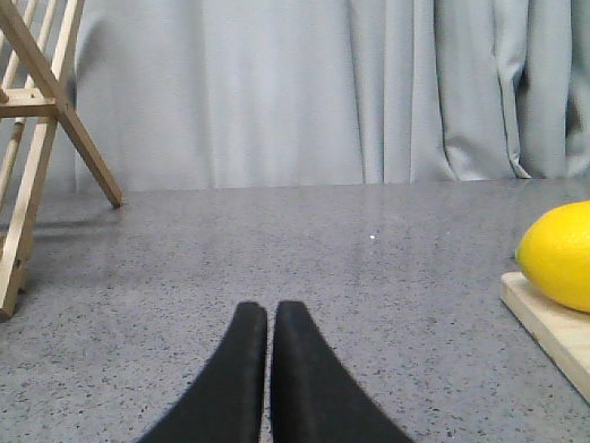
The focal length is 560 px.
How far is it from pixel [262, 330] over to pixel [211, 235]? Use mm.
456 millimeters.
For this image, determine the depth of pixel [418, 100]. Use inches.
26.7 inches.
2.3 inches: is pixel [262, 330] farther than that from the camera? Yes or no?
Yes.
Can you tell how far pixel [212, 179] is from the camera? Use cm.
72.6 centimeters.
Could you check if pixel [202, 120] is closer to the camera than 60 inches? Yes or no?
Yes.
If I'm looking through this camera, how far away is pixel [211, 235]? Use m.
0.548 meters.
